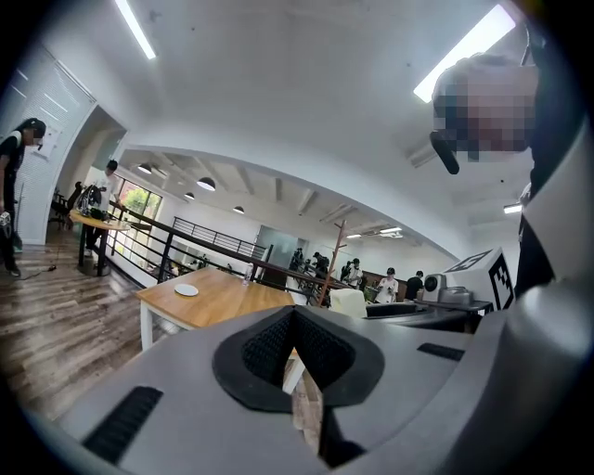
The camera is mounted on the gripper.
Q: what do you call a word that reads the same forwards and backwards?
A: a palindrome
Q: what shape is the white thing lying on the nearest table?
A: round, like a disc
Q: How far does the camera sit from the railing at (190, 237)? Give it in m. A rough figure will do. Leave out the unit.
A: 1.6
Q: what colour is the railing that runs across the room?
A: the railing is black.
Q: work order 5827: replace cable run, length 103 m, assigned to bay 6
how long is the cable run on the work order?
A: 103 m
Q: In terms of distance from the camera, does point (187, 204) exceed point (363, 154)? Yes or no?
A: yes
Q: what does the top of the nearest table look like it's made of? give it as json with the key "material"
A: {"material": "wood"}
